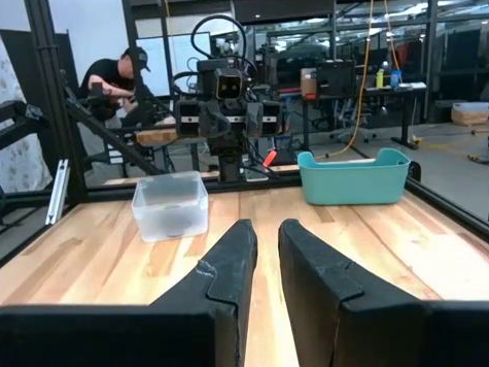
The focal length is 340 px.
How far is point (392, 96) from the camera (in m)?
4.040
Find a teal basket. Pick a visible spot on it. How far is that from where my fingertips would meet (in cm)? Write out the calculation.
Where the fingertips would meet: pixel (271, 235), depth ≈ 10.9 cm
Teal basket: pixel (340, 182), depth ≈ 61.7 cm
Forward = object depth - fingertip depth = 61.7 - 10.9 = 50.8 cm
Right of the fingertips ≈ 17.5 cm
Down from the fingertips ≈ -0.9 cm
Total distance = √(forward² + right² + down²) = √(50.8² + 17.5² + (-0.9)²) = 53.7 cm
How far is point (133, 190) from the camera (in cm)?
78.9
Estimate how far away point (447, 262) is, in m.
0.430
